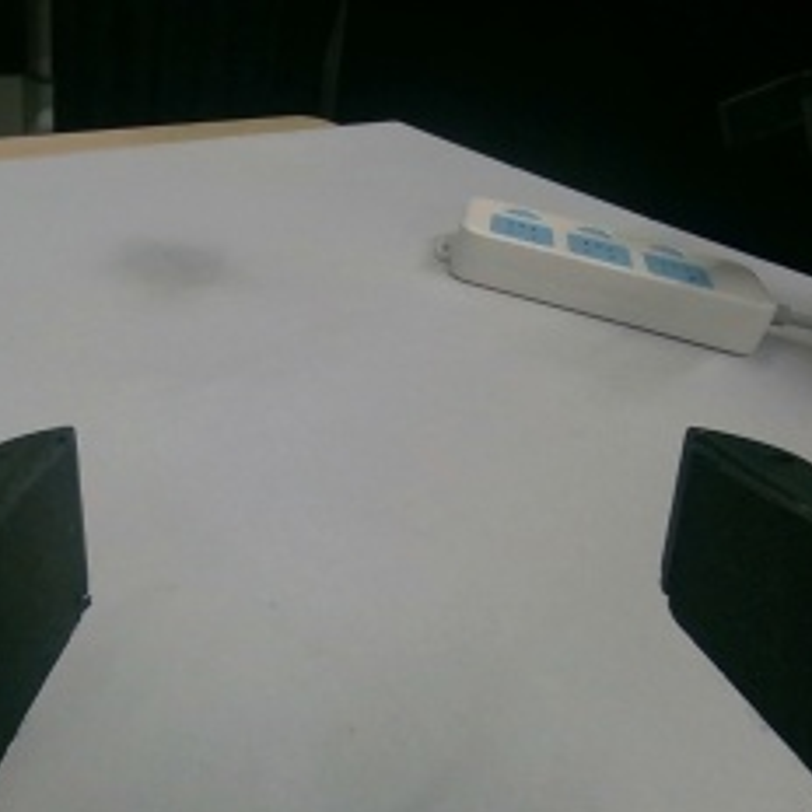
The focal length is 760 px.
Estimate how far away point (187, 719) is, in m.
0.166
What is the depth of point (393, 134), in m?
0.676
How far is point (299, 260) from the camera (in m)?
0.393
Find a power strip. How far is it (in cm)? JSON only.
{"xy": [526, 253], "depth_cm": 39.1}
